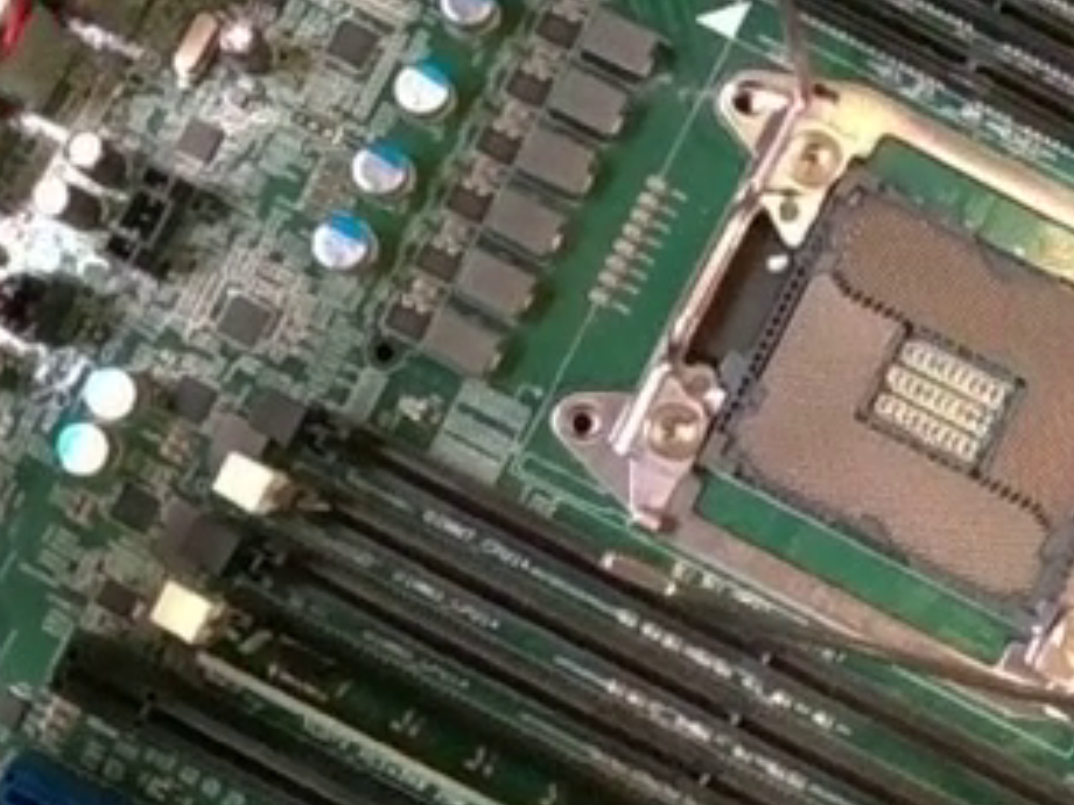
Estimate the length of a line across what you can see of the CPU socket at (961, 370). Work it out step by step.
Physical span ≈ 7.9 cm
Endpoints: (829, 636), (1056, 182)
Apparent span = √((1056 - 829)² + (636 - 182)²) = 508 px
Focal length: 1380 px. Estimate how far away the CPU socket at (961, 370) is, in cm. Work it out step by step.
Depth = focal length · physical span / apparent span = 1380 · 7.9 / 508 = 21.5 cm
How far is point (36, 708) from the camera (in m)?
0.213
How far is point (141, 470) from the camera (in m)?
0.214
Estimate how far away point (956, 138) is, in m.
0.214
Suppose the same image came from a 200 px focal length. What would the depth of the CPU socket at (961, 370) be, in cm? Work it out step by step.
Depth = focal length · physical span / apparent span = 200 · 7.9 / 508 = 3.1 cm
